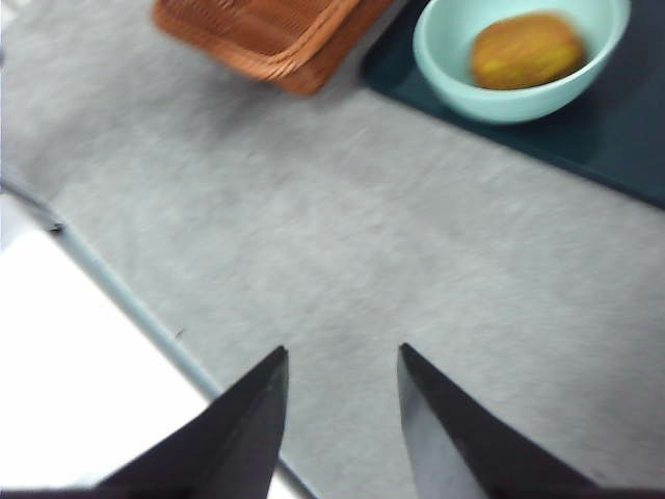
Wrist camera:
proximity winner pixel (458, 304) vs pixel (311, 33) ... pixel (458, 304)
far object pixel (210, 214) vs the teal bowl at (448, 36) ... pixel (210, 214)
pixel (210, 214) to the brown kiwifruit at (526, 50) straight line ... 25.7 cm
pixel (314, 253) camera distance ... 33.4 cm
